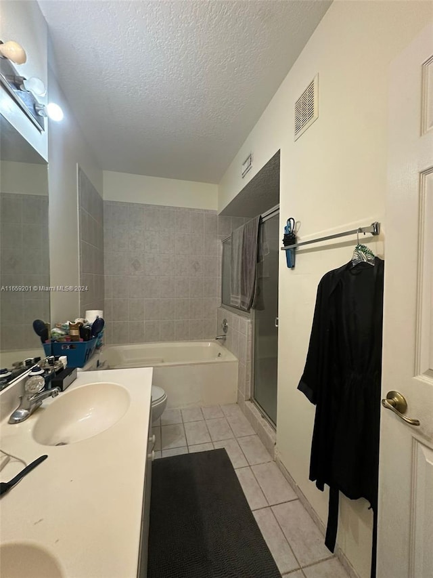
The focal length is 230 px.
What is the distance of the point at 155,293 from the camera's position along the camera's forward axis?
300 cm

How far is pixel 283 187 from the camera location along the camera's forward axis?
5.00ft

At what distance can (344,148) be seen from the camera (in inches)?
40.2

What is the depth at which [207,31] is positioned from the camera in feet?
3.96

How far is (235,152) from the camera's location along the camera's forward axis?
234 centimetres

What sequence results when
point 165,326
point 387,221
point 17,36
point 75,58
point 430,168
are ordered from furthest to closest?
point 165,326
point 75,58
point 17,36
point 387,221
point 430,168

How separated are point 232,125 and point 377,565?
2611mm

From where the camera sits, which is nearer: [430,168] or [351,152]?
[430,168]

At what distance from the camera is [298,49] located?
130cm

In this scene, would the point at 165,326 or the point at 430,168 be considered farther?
the point at 165,326

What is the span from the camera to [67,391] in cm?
105

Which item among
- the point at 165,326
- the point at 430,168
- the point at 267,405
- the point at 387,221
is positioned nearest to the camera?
the point at 430,168

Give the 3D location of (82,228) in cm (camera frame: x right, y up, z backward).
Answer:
(-114, 52, -196)

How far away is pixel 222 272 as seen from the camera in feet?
10.4

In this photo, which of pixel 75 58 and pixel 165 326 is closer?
pixel 75 58

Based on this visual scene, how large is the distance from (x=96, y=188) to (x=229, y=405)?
8.98 feet

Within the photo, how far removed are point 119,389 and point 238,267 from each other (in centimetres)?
179

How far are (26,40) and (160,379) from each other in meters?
2.46

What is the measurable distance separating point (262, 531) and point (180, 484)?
1.80 feet

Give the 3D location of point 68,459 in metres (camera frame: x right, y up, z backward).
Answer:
(-0.42, -0.48, -0.65)

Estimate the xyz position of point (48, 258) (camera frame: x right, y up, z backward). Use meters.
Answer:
(-0.97, 0.18, -1.33)

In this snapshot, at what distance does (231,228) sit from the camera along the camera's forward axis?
326 centimetres

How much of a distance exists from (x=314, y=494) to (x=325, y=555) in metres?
0.22
